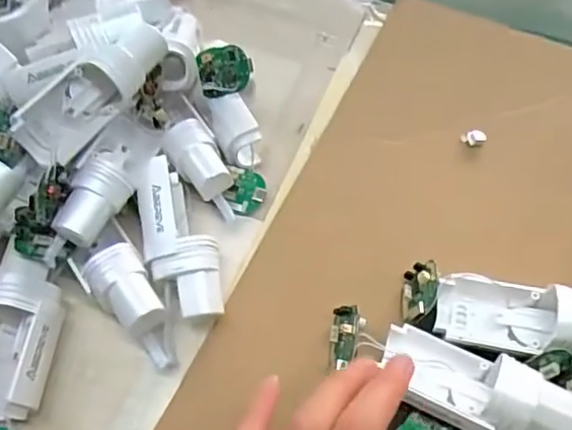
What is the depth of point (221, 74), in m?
0.350
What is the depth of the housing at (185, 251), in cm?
32.5
